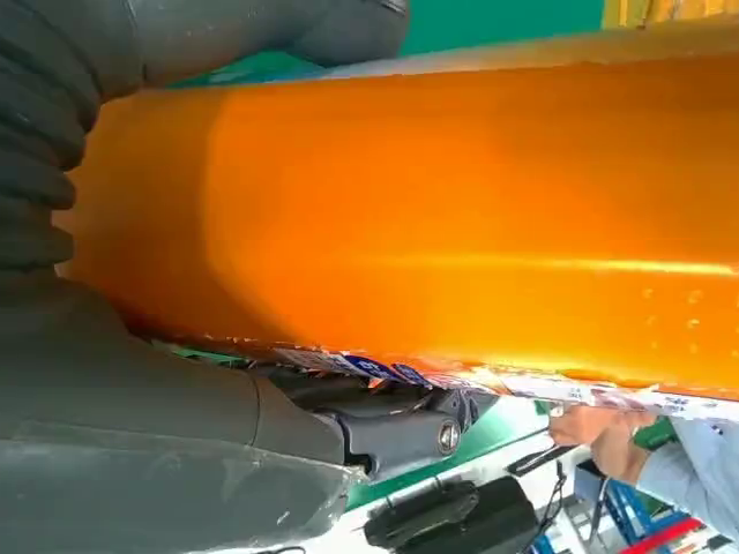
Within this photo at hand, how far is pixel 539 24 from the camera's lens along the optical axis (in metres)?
0.270

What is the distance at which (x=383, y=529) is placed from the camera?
2.528ft

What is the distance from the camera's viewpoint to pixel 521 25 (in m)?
0.268

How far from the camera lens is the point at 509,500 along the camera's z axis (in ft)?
2.855
